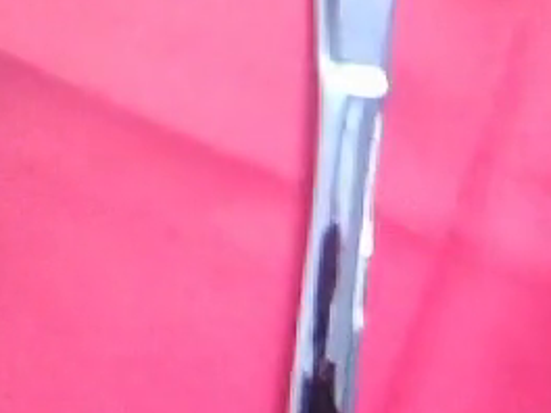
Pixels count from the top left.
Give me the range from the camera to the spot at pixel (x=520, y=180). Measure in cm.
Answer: 17 cm
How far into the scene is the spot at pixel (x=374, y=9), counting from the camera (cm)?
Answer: 17 cm
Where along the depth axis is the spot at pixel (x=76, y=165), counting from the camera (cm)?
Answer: 16 cm
